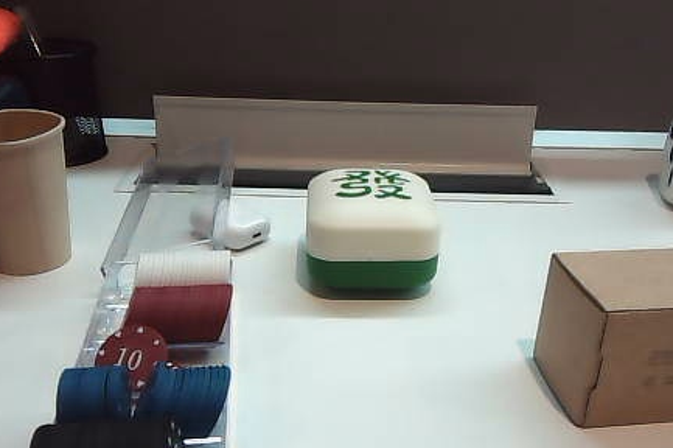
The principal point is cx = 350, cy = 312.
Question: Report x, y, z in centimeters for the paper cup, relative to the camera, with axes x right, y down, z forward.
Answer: (-21.5, -7.7, 44.6)

